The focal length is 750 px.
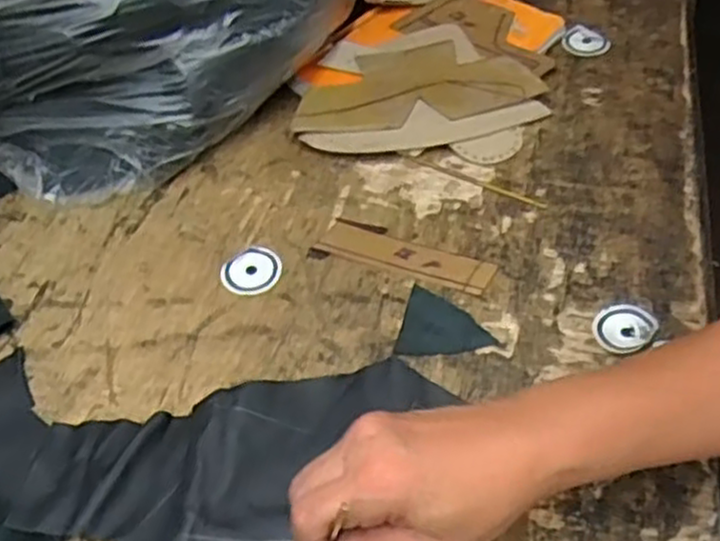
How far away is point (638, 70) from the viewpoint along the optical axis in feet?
1.974

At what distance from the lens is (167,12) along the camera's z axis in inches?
18.52

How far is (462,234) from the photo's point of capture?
50.1cm

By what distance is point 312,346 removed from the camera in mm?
452

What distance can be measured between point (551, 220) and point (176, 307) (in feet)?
0.836

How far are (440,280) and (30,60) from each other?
0.294 metres

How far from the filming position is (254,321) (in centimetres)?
46.8

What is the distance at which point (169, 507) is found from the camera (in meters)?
0.381

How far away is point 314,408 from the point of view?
0.417 m

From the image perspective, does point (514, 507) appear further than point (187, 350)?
No

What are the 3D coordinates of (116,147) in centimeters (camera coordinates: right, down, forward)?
(-17.0, -8.6, 52.2)

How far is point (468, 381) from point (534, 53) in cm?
30.2

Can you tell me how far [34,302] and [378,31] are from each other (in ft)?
1.127

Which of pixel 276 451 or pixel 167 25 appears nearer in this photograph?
pixel 276 451

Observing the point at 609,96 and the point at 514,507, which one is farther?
the point at 609,96

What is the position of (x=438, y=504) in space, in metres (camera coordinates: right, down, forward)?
(0.032, 0.094, 0.302)

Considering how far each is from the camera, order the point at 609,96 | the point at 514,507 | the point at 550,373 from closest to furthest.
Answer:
1. the point at 514,507
2. the point at 550,373
3. the point at 609,96

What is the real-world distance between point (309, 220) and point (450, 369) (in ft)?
0.500

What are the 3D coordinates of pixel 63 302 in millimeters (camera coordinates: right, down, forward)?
(-192, 21, 484)

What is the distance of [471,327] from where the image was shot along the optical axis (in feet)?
1.487

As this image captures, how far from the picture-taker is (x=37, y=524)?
0.380 meters

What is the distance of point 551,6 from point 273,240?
0.354 meters

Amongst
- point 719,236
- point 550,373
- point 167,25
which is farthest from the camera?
point 719,236
